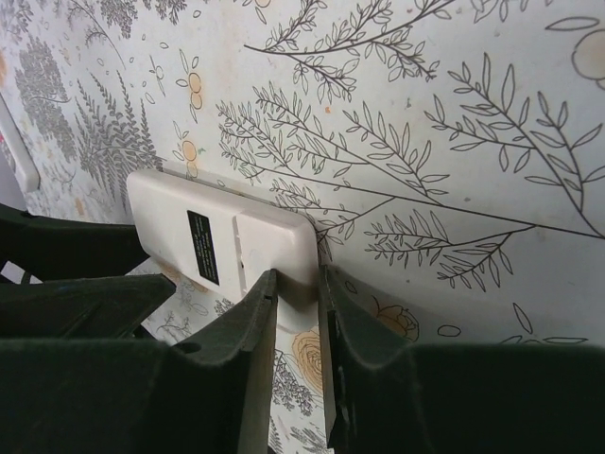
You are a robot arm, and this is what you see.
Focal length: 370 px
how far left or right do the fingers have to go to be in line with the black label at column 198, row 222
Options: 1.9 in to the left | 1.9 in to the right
1.9 in to the left
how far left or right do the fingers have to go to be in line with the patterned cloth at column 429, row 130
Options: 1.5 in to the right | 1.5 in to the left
1.5 in to the right
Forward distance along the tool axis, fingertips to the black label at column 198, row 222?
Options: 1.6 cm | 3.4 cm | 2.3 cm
3.4 cm
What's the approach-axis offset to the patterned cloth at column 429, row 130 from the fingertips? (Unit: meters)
0.007 m
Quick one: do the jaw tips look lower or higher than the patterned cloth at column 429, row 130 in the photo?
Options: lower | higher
lower
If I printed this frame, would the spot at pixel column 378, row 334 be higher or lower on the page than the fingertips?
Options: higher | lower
lower
